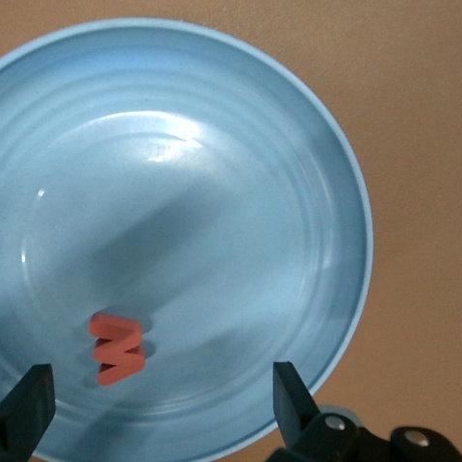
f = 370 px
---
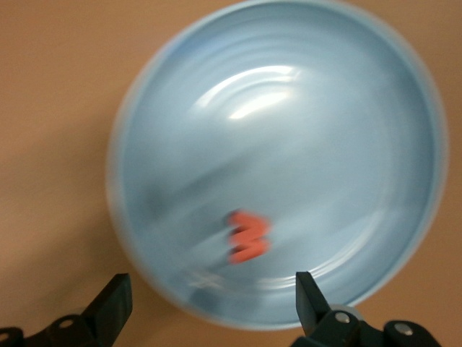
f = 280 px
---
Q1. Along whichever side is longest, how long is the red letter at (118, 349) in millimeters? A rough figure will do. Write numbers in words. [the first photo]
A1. Thirty-two millimetres.

